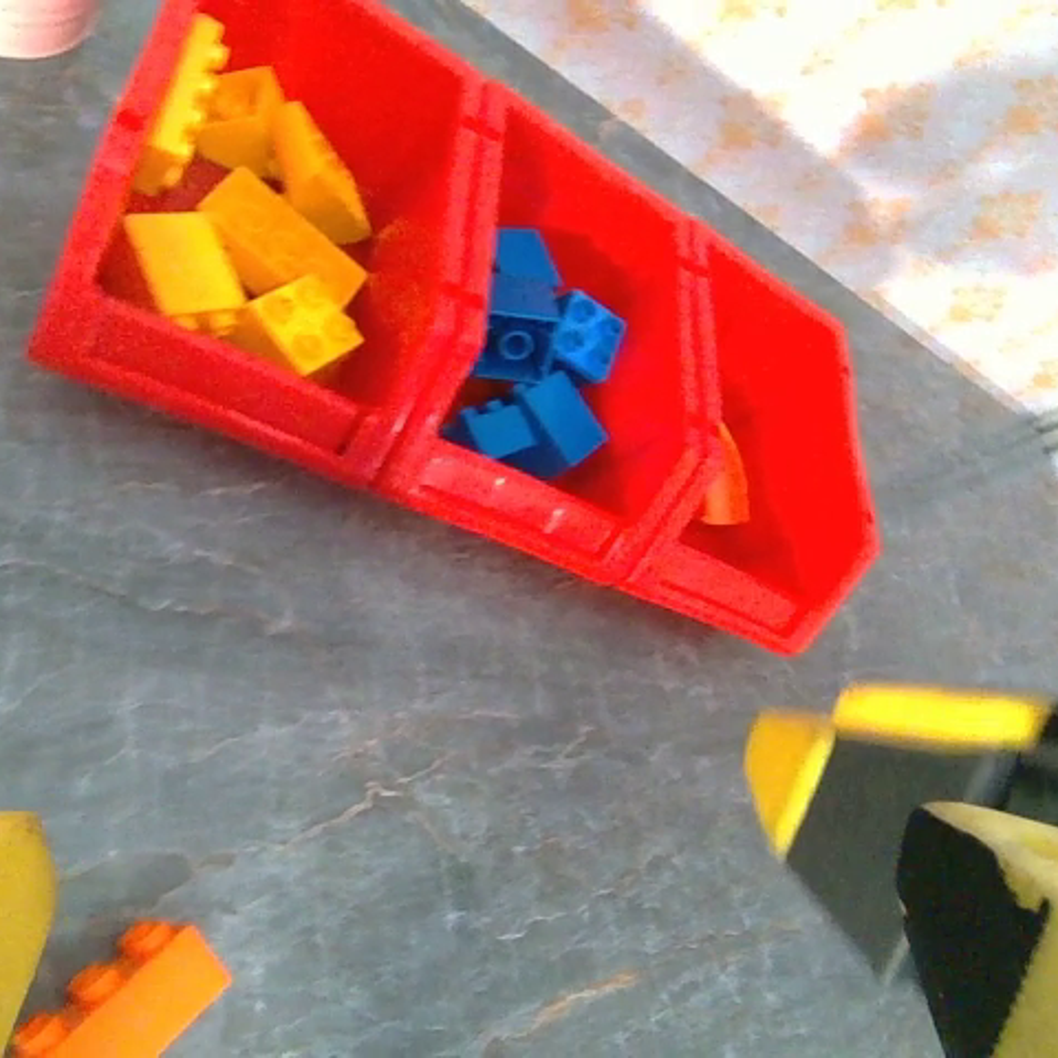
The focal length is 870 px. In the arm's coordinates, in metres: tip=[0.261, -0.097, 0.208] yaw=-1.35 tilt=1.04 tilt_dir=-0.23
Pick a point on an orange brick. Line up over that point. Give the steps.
Orange brick: at (128, 995)
Where the gripper would land: (52, 905)
Error right in the image ≈ 0.016 m
Error up in the image ≈ -0.022 m
Image right, in the arm's axes = (cos(yaw), sin(yaw)) = (cos(-1.35), sin(-1.35)) = (0.219, -0.976)
Image up, in the arm's axes = (-sin(yaw), cos(yaw)) = (0.976, 0.219)
Move = error right * image right + error up * image up = 0.016 * (0.219, -0.976) + (-0.022) * (0.976, 0.219) = (-0.018, -0.020) m
Target = tip + move = (0.261, -0.097) + (-0.018, -0.020) = (0.243, -0.117) m
Length of the move = sqrt((-0.018)^2 + (-0.020)^2) = 0.027 m
Lined up before the move (within 0.02 m)? 0.027 >= 0.02, so no
